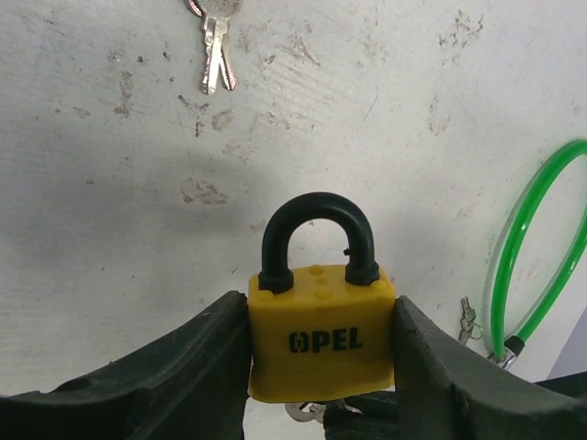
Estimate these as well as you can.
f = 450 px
Check whether the padlock measures more than 2.4 cm from side to side. Write 1 for yes and 0 for no.
=> 1
Please report the distance between the lens and the padlock.
=> ~12.7 cm
Can you estimate how long the padlock is?
=> ~6.4 cm
Find the depth of the black shackle.
=> ~12.6 cm
